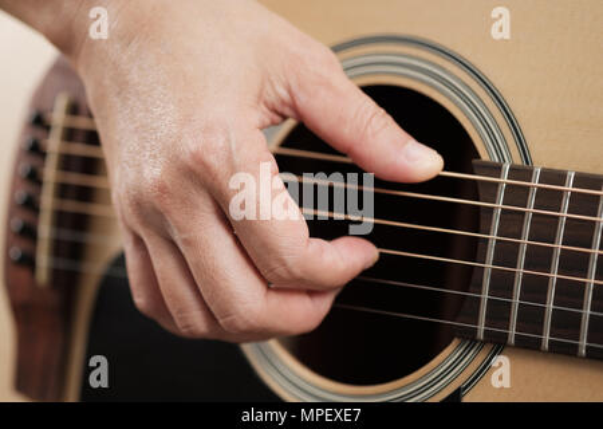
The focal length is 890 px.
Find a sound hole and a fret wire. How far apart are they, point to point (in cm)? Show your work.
Sound hole: at (387, 333), depth ≈ 31.3 cm
Fret wire: at (555, 264), depth ≈ 25.2 cm
Gap across the image ≈ 5.0 cm
Depth gap = 31.3 - 25.2 = 6.1 cm
Distance = sqrt(gap across the image^2 + depth gap^2) = sqrt(5.0^2 + 6.1^2) = 7.9 cm
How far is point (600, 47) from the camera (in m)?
0.26
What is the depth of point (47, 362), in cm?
34.0
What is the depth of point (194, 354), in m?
0.32
